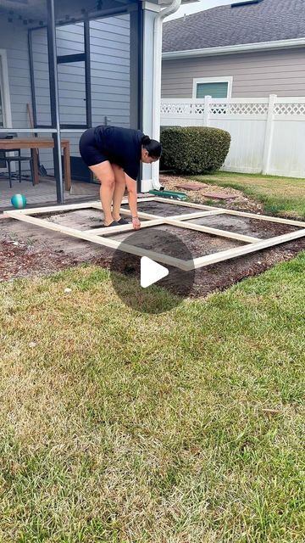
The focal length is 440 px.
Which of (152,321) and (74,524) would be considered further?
(152,321)

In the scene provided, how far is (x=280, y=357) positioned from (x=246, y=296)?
0.86 m

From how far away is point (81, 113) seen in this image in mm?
9648

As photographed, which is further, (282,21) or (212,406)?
(282,21)

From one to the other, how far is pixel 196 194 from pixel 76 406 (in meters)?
6.19

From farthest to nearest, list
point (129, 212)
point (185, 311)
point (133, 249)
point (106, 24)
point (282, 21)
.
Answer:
point (282, 21) → point (106, 24) → point (129, 212) → point (133, 249) → point (185, 311)

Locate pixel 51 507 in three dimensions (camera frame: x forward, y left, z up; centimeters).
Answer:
(144, 33, -77)

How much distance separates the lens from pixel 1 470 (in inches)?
62.2

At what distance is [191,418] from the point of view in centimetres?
186

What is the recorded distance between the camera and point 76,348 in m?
2.39

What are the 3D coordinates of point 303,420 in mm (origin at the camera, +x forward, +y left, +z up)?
(1881, -645, -634)

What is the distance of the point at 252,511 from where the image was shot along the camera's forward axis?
144cm

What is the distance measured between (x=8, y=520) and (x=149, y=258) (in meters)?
2.49

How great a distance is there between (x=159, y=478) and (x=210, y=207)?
16.6 feet

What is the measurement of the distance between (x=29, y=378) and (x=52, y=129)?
483 cm

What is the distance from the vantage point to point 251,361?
2.32m

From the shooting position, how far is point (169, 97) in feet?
48.1

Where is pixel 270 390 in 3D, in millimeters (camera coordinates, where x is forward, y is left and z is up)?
(2070, -554, -558)

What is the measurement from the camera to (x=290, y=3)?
14.5 metres

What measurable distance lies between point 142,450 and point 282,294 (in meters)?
1.89

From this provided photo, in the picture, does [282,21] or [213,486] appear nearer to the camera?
[213,486]

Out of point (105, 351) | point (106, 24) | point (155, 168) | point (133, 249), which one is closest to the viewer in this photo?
point (105, 351)

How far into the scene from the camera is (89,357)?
2309mm
